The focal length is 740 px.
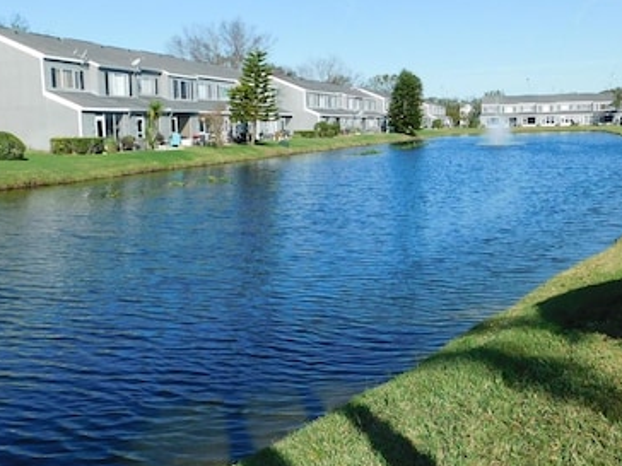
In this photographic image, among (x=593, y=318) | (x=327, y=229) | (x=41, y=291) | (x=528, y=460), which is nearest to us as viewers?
(x=528, y=460)

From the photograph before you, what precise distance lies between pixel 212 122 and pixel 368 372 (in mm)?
58836

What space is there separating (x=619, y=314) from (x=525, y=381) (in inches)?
112

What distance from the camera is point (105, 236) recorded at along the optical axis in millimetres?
23371

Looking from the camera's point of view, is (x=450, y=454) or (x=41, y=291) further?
(x=41, y=291)

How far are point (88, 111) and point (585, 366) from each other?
161 ft

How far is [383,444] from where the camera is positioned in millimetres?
6430

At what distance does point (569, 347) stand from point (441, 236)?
45.9 feet

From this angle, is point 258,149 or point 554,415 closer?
point 554,415

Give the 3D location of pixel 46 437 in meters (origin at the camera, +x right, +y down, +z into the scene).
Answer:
(-3.14, 2.44, 9.06)

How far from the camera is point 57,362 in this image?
38.6 ft

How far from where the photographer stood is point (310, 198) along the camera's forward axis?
33527 mm

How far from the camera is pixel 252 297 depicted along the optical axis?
1540 centimetres

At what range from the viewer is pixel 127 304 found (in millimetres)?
15111

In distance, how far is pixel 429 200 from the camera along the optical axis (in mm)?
31838

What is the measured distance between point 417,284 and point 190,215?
1382cm

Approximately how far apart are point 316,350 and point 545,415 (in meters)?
5.67

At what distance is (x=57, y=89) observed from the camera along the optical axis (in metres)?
53.0

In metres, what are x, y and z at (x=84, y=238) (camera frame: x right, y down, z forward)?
(-6.88, 0.15, 23.07)

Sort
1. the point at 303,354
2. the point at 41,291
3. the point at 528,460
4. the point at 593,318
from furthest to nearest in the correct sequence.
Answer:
the point at 41,291, the point at 303,354, the point at 593,318, the point at 528,460

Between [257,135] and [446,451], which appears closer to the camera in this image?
[446,451]

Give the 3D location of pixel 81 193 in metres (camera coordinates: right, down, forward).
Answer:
(-10.77, -1.85, 35.55)

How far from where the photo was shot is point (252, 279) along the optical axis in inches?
678
